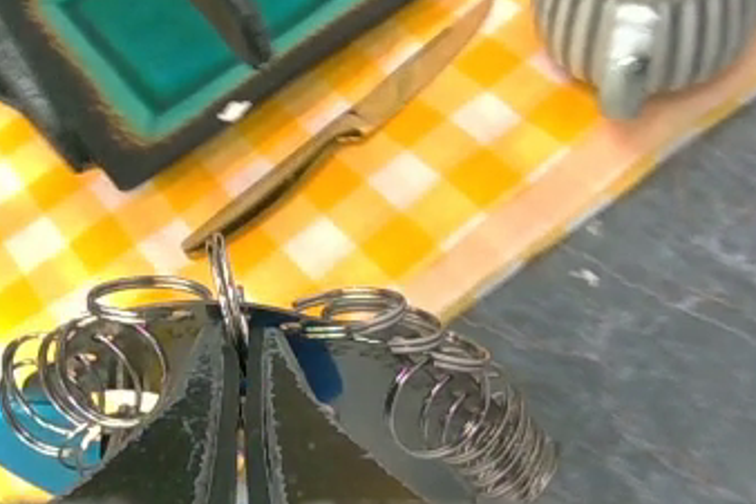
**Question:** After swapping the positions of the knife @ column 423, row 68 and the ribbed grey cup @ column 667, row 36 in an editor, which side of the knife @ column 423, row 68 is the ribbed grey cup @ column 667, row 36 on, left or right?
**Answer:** left

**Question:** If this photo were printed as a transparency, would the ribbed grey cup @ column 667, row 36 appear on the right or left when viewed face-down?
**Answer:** left

